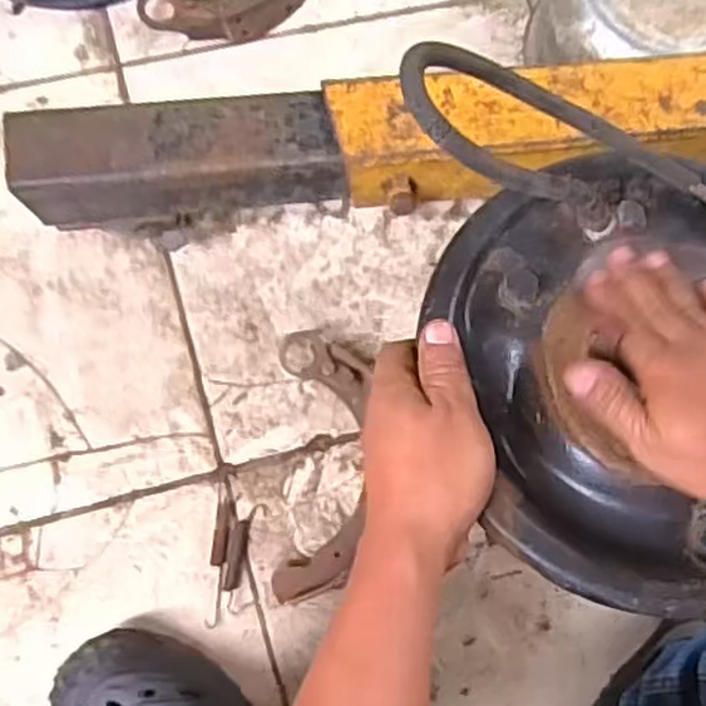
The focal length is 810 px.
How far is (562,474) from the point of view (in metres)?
0.425

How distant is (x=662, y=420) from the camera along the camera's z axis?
0.375 meters

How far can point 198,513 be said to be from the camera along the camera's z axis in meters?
0.746

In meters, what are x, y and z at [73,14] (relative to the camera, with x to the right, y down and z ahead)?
(-0.245, -0.309, 0.903)

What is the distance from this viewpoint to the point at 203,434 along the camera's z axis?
772 mm

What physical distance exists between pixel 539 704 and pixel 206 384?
1.352 feet

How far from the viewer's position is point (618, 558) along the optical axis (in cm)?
39.0

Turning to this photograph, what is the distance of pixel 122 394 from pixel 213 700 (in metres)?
0.281

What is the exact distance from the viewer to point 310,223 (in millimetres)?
813

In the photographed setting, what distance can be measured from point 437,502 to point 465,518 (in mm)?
20

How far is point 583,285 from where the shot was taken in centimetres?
44.4

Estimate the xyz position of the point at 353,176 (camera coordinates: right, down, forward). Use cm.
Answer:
(0.8, -13.0, 65.7)

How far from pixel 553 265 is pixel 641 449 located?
13.1 centimetres

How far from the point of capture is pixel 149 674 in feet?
2.179

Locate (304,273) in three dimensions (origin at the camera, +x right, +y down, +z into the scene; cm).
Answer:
(-3.5, -6.8, 79.9)

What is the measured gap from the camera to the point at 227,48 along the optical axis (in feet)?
2.862

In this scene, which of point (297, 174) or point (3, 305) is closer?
point (297, 174)

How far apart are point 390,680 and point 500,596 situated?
38.9 cm

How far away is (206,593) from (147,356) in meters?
0.219
